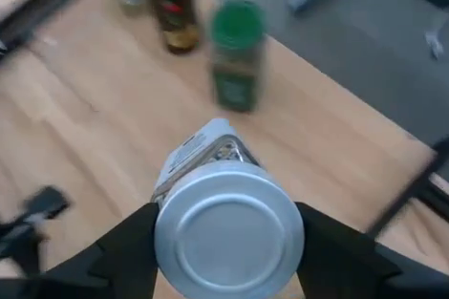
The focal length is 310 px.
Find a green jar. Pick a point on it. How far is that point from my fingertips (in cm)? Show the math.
Where the fingertips would meet: at (227, 218), depth: about 10.9 cm
Green jar: at (236, 53), depth: about 23.6 cm
Forward = object depth - fingertip depth = 23.6 - 10.9 = 12.7 cm
Right of the fingertips: about 1.9 cm
Down from the fingertips: about -10.4 cm
Distance = sqrt(forward^2 + right^2 + down^2) = sqrt(12.7^2 + 1.9^2 + (-10.4)^2) = 16.5 cm
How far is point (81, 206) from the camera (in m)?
0.479
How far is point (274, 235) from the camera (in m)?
0.088
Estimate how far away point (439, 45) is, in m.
1.229
